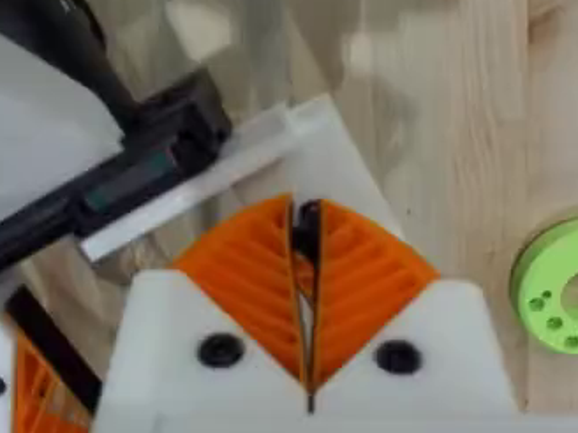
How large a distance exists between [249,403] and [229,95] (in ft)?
0.918

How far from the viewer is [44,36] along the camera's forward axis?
183mm

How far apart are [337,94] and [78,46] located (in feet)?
0.665

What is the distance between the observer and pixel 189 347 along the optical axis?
12.5 centimetres

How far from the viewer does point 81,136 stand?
166mm

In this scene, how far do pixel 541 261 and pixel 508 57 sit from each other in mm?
125

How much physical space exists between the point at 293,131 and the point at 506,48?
8.87 inches

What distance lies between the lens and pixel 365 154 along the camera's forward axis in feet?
1.265

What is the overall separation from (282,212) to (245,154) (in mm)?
28

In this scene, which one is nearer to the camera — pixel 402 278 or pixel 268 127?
pixel 402 278

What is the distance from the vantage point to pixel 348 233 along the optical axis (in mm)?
164

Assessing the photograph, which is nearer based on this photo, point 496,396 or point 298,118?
point 496,396

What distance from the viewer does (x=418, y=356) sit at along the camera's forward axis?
12.2cm

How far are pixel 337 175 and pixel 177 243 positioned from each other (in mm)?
224

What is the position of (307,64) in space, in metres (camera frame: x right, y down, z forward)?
(0.011, -0.088, 0.366)

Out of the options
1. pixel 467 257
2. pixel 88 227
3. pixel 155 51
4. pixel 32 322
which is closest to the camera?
pixel 88 227

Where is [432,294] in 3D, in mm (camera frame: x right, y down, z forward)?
(30, 17, 137)

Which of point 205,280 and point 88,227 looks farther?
point 88,227

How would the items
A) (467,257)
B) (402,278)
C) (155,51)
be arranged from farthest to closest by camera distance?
(467,257) → (155,51) → (402,278)

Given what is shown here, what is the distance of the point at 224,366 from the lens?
0.398 feet

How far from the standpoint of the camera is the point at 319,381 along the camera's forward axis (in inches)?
4.73

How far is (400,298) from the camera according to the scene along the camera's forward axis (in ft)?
0.450

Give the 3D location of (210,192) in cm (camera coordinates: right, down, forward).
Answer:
(-2.3, -0.7, 19.1)
